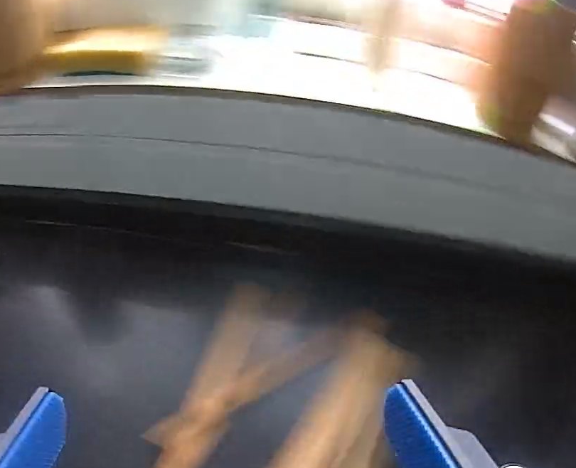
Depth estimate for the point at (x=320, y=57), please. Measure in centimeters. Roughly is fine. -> ~41 cm
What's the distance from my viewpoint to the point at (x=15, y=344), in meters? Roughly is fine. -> ~0.35 m
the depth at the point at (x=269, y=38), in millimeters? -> ~360 mm
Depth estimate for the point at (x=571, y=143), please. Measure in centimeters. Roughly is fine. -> ~37 cm
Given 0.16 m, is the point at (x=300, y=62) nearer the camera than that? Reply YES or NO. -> NO
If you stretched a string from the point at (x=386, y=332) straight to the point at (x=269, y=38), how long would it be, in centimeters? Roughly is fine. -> ~29 cm
